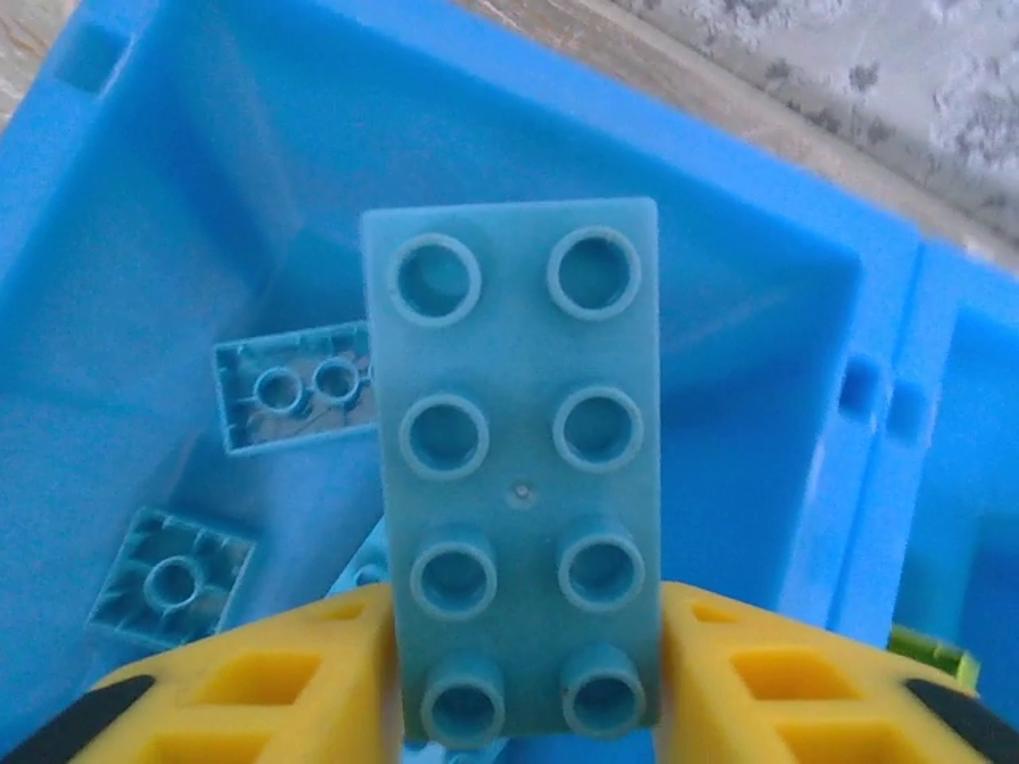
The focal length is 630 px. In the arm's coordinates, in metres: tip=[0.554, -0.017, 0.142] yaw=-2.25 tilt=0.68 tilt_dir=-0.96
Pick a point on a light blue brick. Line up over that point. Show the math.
Light blue brick: pixel (516, 478)
Going straight down, the gripper lands at: (525, 618)
Offset right in the picture ≈ -0.006 m
Offset up in the picture ≈ 0.019 m
Picture right, in the arm's axes = (cos(yaw), sin(yaw)) = (cos(-2.25), sin(-2.25)) = (-0.628, -0.778)
Picture up, in the arm's axes = (-sin(yaw), cos(yaw)) = (0.778, -0.628)
Move = offset right × picture right + offset up × picture up = -0.006 × (-0.628, -0.778) + 0.019 × (0.778, -0.628) = (0.019, -0.007) m
New position = tip + move = (0.554, -0.017) + (0.019, -0.007) = (0.573, -0.024) m
Distance to move = √(0.019² + (-0.007)²) = 0.02025 m
Lined up to begin with (within 0.02 m)? 0.02025 ≥ 0.02, so no
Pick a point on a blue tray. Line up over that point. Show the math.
Blue tray: pixel (765, 319)
Going straight down, the gripper lands at: (525, 618)
Offset right in the picture ≈ 0.063 m
Offset up in the picture ≈ 0.059 m
Picture right, in the arm's axes = (cos(yaw), sin(yaw)) = (cos(-2.25), sin(-2.25)) = (-0.628, -0.778)
Picture up, in the arm's axes = (-sin(yaw), cos(yaw)) = (0.778, -0.628)
Move = offset right × picture right + offset up × picture up = 0.063 × (-0.628, -0.778) + 0.059 × (0.778, -0.628) = (0.006, -0.086) m
New position = tip + move = (0.554, -0.017) + (0.006, -0.086) = (0.560, -0.103) m
Distance to move = √(0.006² + (-0.086)²) = 0.086 m
Lined up to begin with (within 0.02 m)? 0.086 ≥ 0.02, so no
